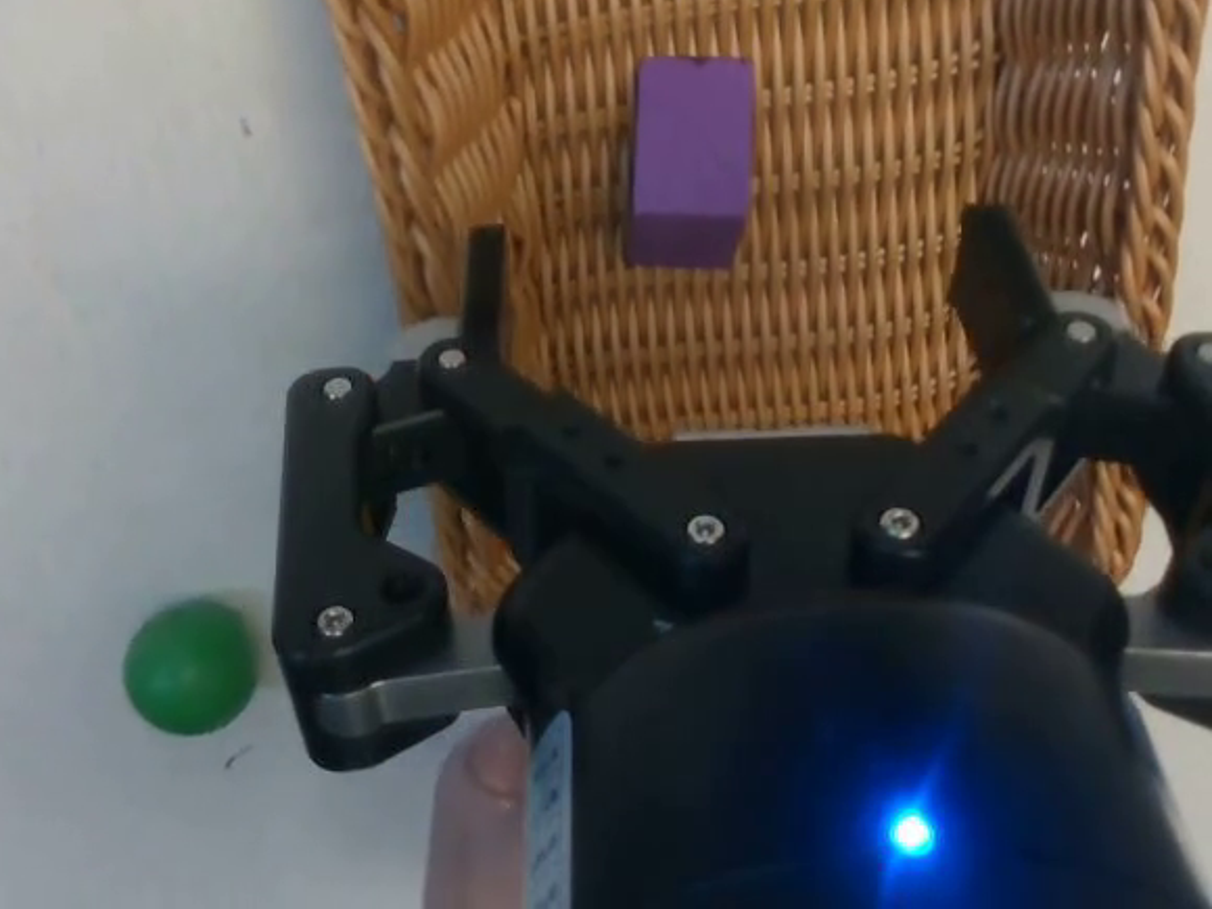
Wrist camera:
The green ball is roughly 4 centimetres across.
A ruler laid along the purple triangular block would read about 6 centimetres.
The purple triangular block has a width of 3 centimetres.
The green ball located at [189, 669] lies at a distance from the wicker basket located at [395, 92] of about 22 centimetres.
